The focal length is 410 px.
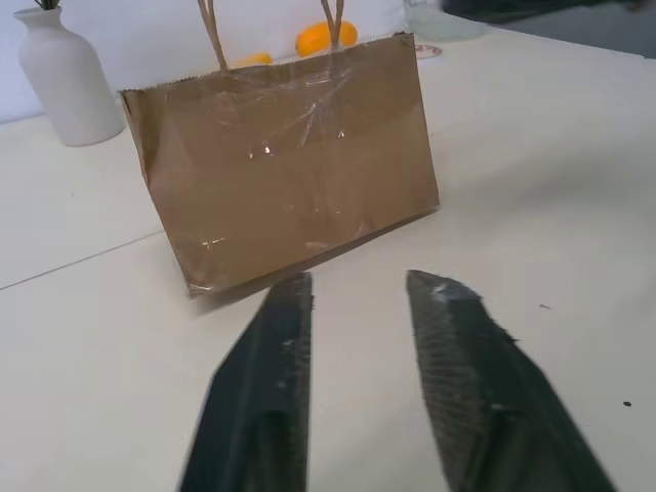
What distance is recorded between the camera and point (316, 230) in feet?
0.891

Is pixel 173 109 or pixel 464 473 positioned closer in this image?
pixel 464 473

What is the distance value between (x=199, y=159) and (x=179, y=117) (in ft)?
0.081

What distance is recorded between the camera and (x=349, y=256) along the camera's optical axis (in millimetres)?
295

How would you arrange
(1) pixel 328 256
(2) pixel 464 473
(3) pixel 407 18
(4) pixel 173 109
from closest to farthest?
1. (2) pixel 464 473
2. (4) pixel 173 109
3. (1) pixel 328 256
4. (3) pixel 407 18

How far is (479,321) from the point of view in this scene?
0.238ft

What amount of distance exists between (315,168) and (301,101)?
0.042 metres

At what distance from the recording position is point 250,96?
24.0cm

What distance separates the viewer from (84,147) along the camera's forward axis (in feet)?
1.621

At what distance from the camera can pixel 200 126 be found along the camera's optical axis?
0.754ft

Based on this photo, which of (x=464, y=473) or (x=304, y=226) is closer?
(x=464, y=473)

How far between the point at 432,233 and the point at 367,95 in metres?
0.110

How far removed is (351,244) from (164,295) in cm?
13.6

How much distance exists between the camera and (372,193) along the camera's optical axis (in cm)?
29.1

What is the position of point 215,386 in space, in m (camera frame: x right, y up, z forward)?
(-0.018, -0.022, 0.064)

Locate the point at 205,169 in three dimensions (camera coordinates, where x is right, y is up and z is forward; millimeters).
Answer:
(-71, 44, 232)

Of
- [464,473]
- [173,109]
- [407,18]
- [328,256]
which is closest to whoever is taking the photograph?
[464,473]

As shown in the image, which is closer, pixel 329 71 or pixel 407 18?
pixel 329 71

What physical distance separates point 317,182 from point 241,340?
8.03 inches

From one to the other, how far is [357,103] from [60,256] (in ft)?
0.845

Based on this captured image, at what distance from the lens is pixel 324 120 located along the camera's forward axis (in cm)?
26.2

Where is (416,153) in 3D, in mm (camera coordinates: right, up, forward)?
(63, 69, 303)

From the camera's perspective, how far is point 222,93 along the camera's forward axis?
9.21 inches
